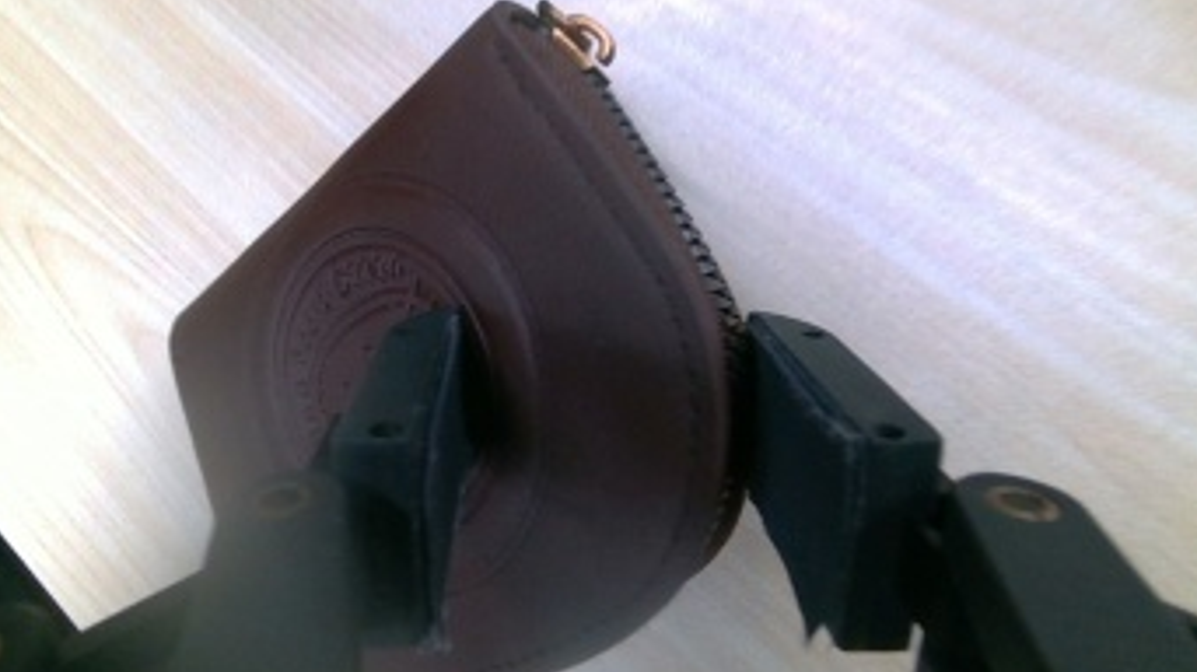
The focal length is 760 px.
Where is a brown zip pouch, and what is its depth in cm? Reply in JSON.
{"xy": [495, 211], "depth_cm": 10.3}
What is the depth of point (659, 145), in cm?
14.0
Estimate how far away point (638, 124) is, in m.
0.141
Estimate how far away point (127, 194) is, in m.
0.181
